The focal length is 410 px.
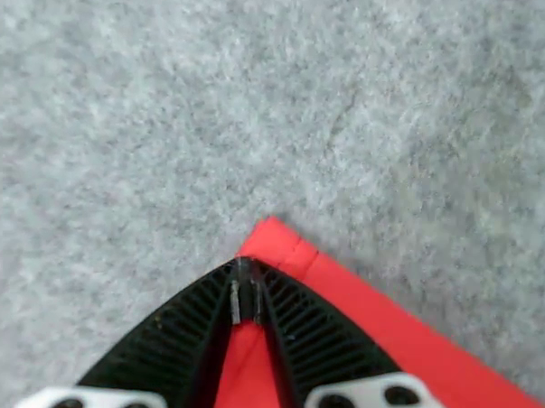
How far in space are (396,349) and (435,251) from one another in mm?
33

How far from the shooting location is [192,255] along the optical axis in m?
0.124

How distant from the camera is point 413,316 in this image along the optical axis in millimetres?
132

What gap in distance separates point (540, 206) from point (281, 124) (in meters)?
0.086

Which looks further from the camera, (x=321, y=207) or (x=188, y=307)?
(x=321, y=207)

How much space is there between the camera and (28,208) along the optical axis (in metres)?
0.118

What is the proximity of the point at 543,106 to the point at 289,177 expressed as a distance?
81mm

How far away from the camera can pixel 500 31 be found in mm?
123

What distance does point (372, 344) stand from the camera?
0.298 ft

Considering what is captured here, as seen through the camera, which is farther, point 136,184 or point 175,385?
point 136,184

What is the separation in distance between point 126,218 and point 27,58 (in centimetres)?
5.2

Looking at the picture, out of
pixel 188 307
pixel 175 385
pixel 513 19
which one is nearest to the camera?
pixel 175 385

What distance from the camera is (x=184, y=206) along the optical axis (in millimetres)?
122

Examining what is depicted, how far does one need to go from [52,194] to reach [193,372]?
0.070m

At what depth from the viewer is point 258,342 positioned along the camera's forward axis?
12.4cm

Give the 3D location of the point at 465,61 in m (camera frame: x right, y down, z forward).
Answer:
(0.057, -0.042, 0.123)

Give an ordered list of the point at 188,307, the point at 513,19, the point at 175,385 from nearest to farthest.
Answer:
the point at 175,385
the point at 188,307
the point at 513,19

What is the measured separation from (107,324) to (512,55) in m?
0.146

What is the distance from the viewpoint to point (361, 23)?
0.120 meters

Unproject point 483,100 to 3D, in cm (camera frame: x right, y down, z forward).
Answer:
(6.4, -3.1, 12.5)

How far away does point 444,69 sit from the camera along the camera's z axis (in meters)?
0.123

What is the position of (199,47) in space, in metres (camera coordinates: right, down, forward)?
(-0.021, -0.045, 0.117)
